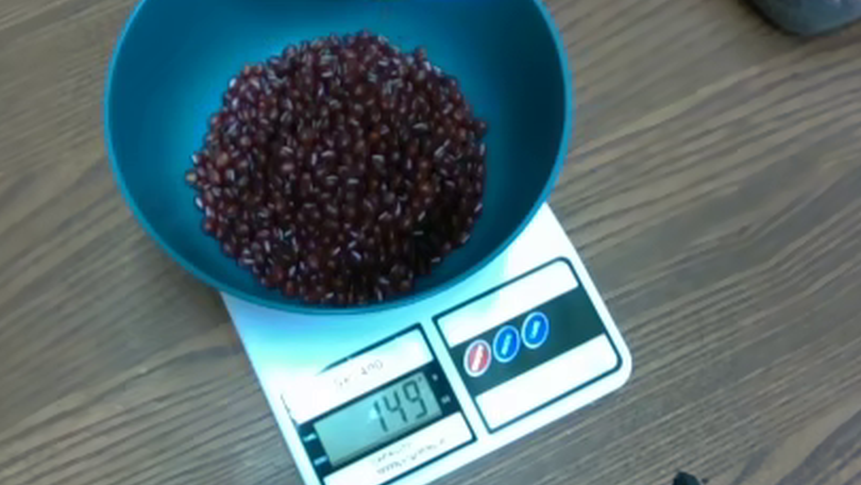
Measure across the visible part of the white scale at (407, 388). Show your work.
Actual size ≈ 15.2 cm
Opposite edges: (276, 414), (588, 275)
Size in the image = √((588 − 276)² + (414 − 275)²) = 342 px
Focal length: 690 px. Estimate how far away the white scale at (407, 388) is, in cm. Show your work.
Distance from the camera = focal length × actual size / size in the image = 690 × 15.2 / 342 = 30.7 cm
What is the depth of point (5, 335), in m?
0.330
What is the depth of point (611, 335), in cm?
30.5
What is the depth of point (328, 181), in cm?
29.3
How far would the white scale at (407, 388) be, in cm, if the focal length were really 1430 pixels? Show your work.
Distance from the camera = focal length × actual size / size in the image = 1430 × 15.2 / 342 = 63.6 cm
